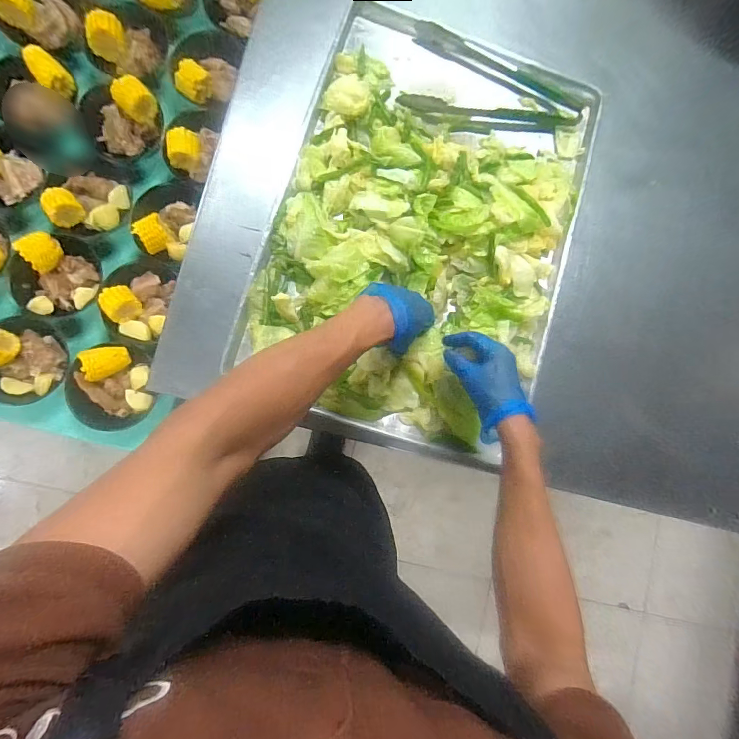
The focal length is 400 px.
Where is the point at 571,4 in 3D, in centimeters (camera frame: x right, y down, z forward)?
(35.0, -63.3, 71.5)

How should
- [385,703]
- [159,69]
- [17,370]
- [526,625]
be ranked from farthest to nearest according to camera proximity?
[159,69] > [17,370] > [526,625] > [385,703]

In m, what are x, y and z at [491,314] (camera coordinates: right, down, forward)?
(0.186, -0.084, 0.615)

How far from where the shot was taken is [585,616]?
152.8 cm

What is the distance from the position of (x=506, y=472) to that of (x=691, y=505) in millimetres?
451

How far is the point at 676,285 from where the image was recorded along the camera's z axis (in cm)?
67.1

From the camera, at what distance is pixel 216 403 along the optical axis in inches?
12.00

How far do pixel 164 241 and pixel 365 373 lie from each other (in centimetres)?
40.7

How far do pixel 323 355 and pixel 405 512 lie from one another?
3.924 feet

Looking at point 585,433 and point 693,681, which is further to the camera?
point 693,681

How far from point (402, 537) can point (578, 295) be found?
1.080 metres

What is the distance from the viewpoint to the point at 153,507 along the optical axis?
0.232 m

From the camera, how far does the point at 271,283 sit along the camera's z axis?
596mm

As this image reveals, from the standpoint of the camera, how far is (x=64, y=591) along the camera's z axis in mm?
175

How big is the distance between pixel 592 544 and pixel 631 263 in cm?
133.2

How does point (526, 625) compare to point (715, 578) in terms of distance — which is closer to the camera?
point (526, 625)

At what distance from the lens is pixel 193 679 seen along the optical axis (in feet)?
0.567

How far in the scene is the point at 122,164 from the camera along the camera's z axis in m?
0.713

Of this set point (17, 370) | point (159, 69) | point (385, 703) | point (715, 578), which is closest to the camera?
point (385, 703)

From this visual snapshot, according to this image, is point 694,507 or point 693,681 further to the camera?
point 693,681

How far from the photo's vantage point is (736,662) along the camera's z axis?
146.5cm

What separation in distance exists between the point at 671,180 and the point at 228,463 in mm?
814

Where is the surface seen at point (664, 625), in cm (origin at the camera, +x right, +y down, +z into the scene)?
(111.1, 96.5, 148.9)
